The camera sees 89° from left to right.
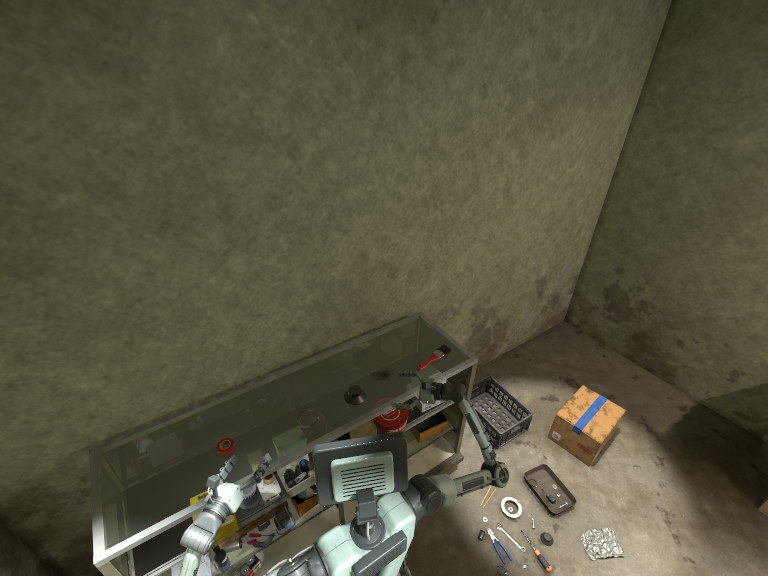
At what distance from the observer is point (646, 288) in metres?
2.893

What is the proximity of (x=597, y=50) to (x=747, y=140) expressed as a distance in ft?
3.276

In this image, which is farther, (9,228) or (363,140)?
(363,140)

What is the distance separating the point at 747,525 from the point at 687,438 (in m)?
0.542

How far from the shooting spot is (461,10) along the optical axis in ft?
5.126

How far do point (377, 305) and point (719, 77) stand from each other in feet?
7.652

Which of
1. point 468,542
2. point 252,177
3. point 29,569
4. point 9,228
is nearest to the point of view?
point 9,228

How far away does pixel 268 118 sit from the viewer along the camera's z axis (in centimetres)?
134.7

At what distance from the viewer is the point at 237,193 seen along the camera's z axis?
4.619 ft

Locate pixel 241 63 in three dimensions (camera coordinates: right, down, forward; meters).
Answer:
(-0.449, -0.708, 1.227)

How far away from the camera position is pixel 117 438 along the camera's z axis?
5.010 ft

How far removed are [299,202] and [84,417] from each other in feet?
3.809

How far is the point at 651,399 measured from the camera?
9.310 feet

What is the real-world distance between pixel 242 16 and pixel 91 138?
1.866 feet

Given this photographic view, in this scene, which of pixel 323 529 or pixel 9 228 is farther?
pixel 323 529

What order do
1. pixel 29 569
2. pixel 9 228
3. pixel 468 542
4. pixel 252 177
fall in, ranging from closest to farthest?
pixel 9 228 → pixel 252 177 → pixel 29 569 → pixel 468 542

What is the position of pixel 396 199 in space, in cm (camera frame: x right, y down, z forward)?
(5.9, -41.6, 183.0)

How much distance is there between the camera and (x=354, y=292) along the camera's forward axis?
1959 mm

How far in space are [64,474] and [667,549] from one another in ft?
9.330

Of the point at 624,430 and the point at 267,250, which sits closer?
the point at 267,250

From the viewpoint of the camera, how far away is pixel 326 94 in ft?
4.658

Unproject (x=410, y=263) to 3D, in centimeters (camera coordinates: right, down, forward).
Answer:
(14.2, -13.2, 208.8)

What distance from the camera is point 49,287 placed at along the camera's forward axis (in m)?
1.221
